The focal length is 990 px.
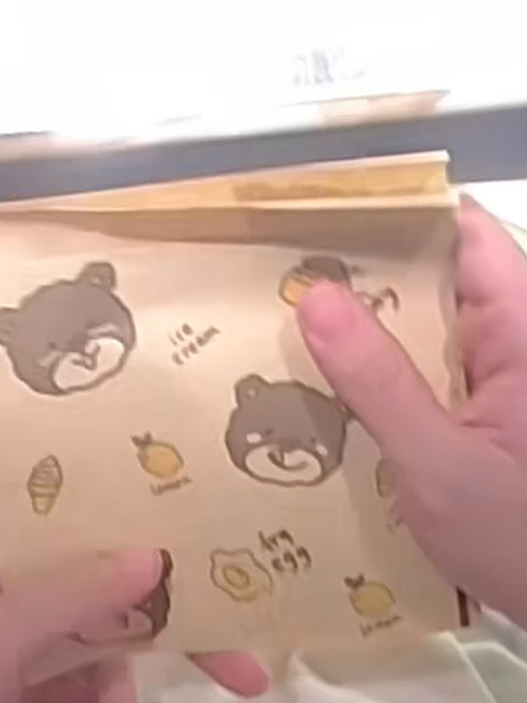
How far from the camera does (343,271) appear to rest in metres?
0.268

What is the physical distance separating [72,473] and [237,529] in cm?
5.0

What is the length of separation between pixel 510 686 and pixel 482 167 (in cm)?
55.2

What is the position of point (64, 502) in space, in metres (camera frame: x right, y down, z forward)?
(-0.057, 0.044, 0.282)

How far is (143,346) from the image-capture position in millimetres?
273

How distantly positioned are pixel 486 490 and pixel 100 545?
11.2cm

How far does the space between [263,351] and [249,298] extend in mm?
15

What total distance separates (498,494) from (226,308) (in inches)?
3.40

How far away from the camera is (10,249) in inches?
10.31

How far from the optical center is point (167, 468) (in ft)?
0.926

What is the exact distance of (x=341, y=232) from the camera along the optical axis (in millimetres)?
259

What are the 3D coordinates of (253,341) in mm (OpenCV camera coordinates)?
(-3, -2, 273)

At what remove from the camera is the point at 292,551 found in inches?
11.15

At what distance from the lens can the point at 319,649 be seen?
32.6cm

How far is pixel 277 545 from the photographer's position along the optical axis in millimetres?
283

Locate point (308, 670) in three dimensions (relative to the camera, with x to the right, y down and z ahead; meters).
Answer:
(0.015, 0.107, 0.328)

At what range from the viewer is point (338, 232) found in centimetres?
25.9

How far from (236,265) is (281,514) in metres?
0.072
